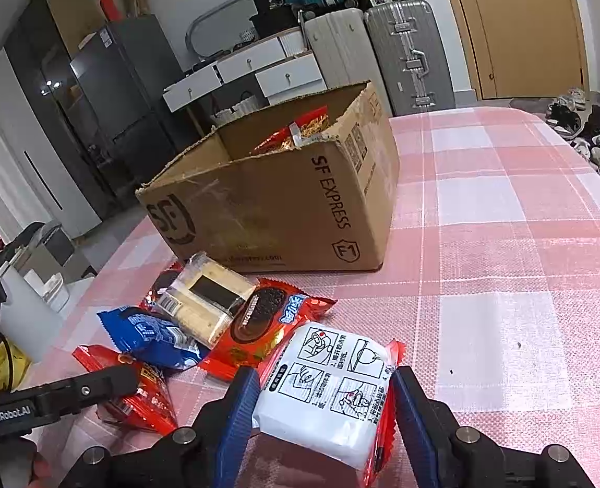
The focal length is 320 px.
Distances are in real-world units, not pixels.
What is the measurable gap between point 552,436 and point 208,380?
22.1 cm

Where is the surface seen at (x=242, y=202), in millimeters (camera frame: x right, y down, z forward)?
(-43, -31, 234)

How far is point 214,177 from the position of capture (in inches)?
8.97

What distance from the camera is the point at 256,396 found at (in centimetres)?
9.6

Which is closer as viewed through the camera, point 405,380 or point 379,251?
point 405,380

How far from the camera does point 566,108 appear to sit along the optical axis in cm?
125.9

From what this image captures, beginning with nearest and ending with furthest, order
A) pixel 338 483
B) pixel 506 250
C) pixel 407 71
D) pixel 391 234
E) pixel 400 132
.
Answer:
1. pixel 338 483
2. pixel 506 250
3. pixel 391 234
4. pixel 400 132
5. pixel 407 71

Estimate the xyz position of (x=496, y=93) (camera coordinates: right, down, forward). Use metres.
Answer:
(1.460, -1.241, 1.947)

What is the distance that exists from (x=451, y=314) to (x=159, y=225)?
0.27 meters

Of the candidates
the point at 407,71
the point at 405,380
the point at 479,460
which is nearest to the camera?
the point at 479,460

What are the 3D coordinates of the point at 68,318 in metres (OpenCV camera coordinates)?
(-0.390, 0.104, 0.422)

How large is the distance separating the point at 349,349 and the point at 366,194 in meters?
0.13

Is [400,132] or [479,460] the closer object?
[479,460]

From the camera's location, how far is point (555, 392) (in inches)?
4.41

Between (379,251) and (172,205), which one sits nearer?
(379,251)

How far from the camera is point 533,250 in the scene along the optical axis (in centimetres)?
18.9

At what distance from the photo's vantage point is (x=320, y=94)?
12.41 inches

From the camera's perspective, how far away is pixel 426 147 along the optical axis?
37.6 cm

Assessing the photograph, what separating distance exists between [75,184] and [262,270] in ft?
11.62

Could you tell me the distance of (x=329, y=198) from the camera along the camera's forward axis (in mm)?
205

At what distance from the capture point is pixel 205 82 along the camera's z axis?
1.84 metres

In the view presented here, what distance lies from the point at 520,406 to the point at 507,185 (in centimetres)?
21.9

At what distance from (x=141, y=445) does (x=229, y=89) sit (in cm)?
238.2
